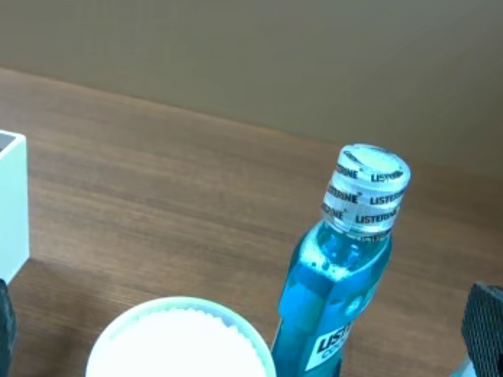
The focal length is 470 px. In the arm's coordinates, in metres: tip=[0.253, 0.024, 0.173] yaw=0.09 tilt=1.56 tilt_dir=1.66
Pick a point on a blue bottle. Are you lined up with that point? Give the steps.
Blue bottle: at (339, 257)
Going straight down, the gripper lands: below the picture
Offset right in the picture ≈ 0.048 m
Offset up in the picture ≈ 0.088 m
Picture right, in the arm's axes = (cos(yaw), sin(yaw)) = (cos(0.09), sin(0.09)) = (0.996, 0.090)
Picture up, in the arm's axes = (-sin(yaw), cos(yaw)) = (-0.090, 0.996)
Move = offset right × picture right + offset up × picture up = 0.048 × (0.996, 0.090) + 0.088 × (-0.090, 0.996) = (0.040, 0.092) m
New position = tip + move = (0.253, 0.024) + (0.040, 0.092) = (0.293, 0.116) m
Distance to move = √(0.040² + 0.092²) = 0.100 m
Lined up (within 0.02 m)? 0.100 ≥ 0.02, so no
